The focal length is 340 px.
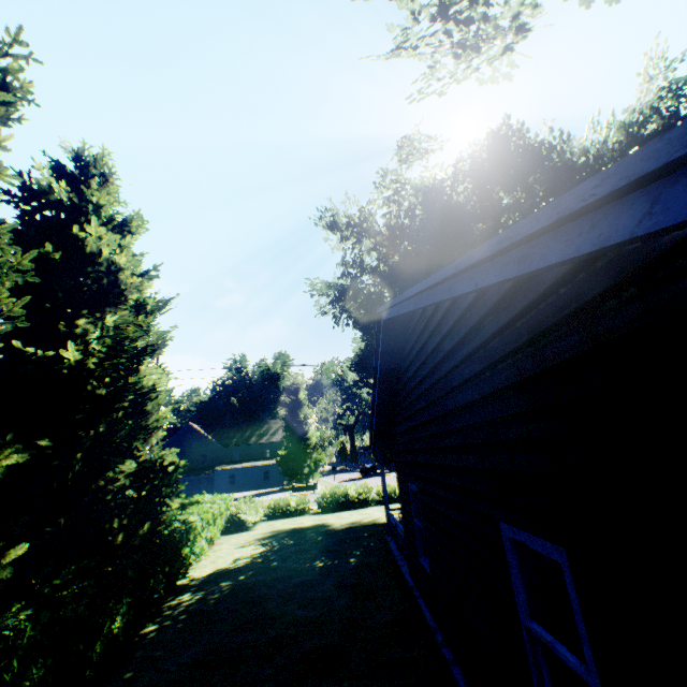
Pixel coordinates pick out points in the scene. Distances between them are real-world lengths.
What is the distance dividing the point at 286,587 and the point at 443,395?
28.6ft

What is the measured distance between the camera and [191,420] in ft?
241

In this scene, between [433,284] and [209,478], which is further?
[209,478]

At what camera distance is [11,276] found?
556 centimetres

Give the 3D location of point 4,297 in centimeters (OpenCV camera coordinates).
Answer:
(-608, -82, 616)

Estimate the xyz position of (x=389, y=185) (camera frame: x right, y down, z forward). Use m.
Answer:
(3.21, -11.14, 24.17)

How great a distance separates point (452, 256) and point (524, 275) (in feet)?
69.3

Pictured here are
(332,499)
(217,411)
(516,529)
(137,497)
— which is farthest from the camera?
(217,411)

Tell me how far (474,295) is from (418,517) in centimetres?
625

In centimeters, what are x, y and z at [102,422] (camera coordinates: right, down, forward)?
(-637, 209, 908)

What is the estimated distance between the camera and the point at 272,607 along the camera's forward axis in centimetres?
866

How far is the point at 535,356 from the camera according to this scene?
247 cm

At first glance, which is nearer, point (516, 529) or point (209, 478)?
point (516, 529)

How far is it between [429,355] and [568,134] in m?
17.6

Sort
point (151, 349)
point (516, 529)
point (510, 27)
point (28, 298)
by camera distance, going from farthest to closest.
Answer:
point (151, 349) → point (510, 27) → point (28, 298) → point (516, 529)

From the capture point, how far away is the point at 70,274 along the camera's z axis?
1020 cm

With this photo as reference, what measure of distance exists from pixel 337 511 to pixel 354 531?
696 cm

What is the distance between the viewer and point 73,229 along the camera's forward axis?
33.1 ft

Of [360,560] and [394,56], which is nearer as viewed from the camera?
[394,56]

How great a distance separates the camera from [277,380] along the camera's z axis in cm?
7419

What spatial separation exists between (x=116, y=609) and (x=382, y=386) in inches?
278

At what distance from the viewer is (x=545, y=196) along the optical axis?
1875cm

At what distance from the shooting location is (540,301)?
234 cm
